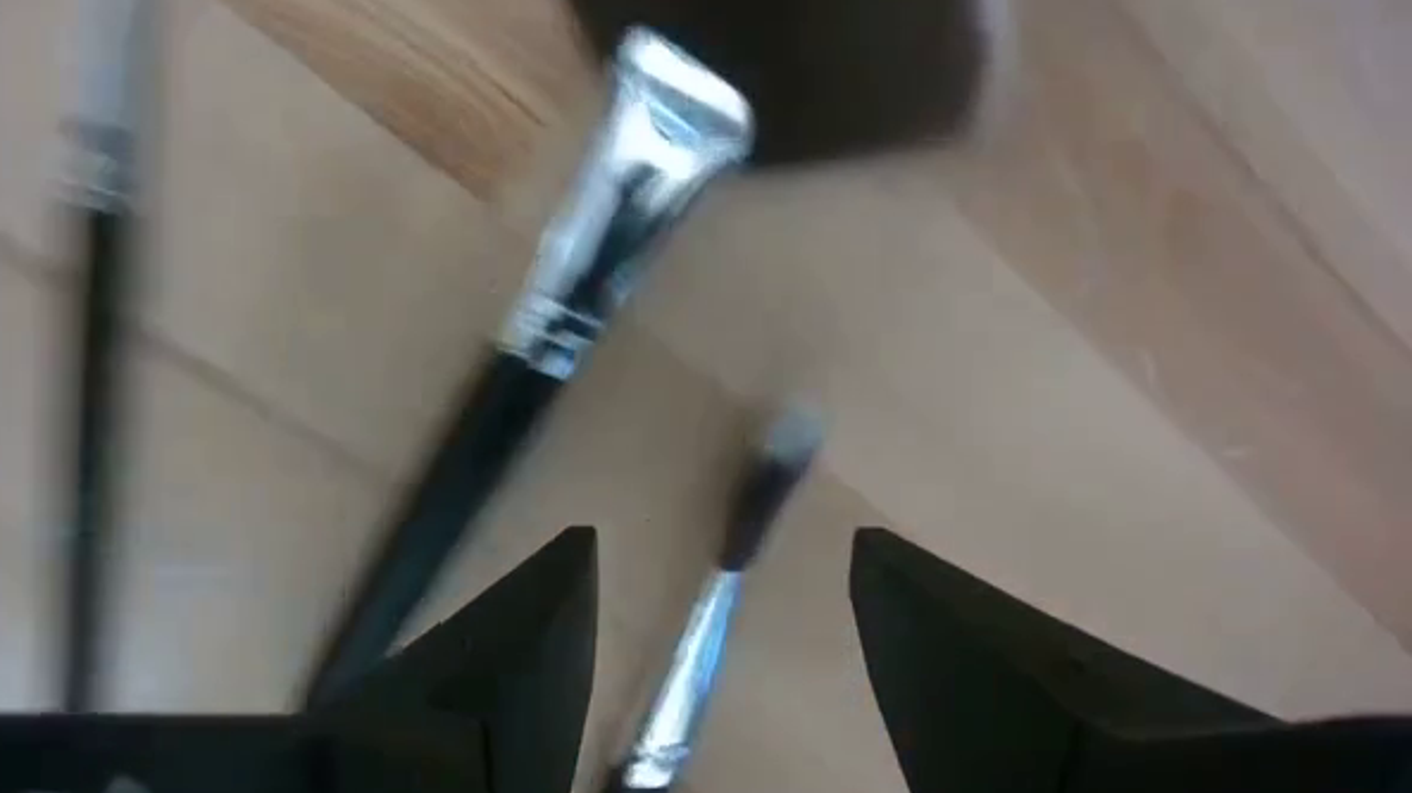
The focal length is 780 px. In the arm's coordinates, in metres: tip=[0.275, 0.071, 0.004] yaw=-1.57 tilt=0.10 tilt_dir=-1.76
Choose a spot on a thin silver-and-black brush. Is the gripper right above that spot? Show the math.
Thin silver-and-black brush: pixel (708, 613)
Going straight down, the gripper lands at: (701, 478)
Offset right in the image ≈ 0.002 m
Offset up in the image ≈ -0.027 m
Image right, in the arm's axes = (cos(yaw), sin(yaw)) = (cos(-1.57), sin(-1.57)) = (0.001, -1.000)
Image up, in the arm's axes = (-sin(yaw), cos(yaw)) = (1.000, 0.001)
Move = offset right × image right + offset up × image up = 0.002 × (0.001, -1.000) + (-0.027) × (1.000, 0.001) = (-0.027, -0.002) m
New position = tip + move = (0.275, 0.071) + (-0.027, -0.002) = (0.248, 0.069) m
Length of the move = √((-0.027)² + (-0.002)²) = 0.027 m
Lined up (within 0.02 m)? 0.027 ≥ 0.02, so no
